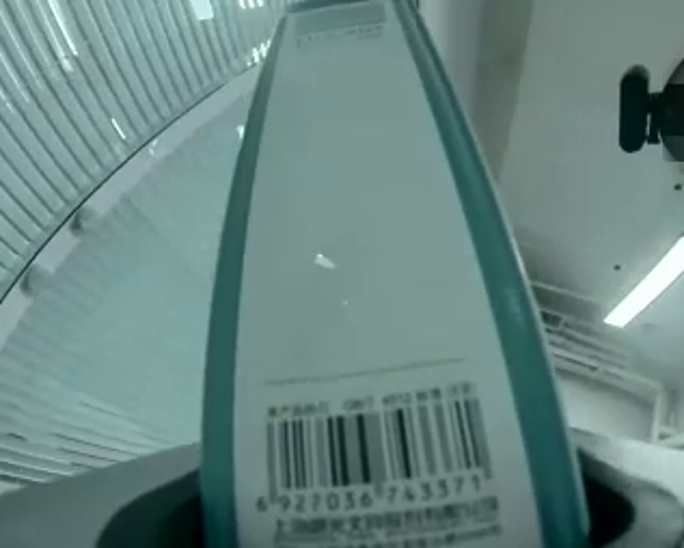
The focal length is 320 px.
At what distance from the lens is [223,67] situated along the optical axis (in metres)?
0.489

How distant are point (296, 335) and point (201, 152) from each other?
545mm

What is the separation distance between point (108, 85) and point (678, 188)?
2.909 m

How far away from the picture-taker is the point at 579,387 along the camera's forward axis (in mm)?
2961

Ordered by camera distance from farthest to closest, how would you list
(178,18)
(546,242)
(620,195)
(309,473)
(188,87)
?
(546,242), (620,195), (188,87), (178,18), (309,473)

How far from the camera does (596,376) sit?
2.859 m

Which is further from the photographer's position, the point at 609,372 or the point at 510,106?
the point at 609,372

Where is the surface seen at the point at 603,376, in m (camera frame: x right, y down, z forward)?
(2.812, 1.171, 2.819)

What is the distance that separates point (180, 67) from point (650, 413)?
4736 mm

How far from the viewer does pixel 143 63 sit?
0.377m

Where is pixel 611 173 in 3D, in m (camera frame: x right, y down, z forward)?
(1.893, -0.712, 1.780)

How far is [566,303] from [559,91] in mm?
2209

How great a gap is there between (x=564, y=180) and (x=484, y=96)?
883 mm

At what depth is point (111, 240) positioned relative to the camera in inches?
17.07

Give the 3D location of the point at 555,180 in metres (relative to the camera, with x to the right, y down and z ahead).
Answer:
(1.602, -0.713, 2.084)

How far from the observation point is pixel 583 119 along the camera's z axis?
164.0cm

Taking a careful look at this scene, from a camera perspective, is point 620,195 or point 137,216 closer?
point 137,216

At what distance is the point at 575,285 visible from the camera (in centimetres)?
275.5

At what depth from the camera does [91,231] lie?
403 millimetres

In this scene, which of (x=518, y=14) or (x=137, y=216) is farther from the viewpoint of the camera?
(x=518, y=14)

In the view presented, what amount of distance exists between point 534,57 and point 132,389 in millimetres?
2388

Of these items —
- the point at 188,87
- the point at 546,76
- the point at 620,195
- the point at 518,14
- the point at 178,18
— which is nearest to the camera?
the point at 178,18

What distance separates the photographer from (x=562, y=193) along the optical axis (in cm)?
213.7
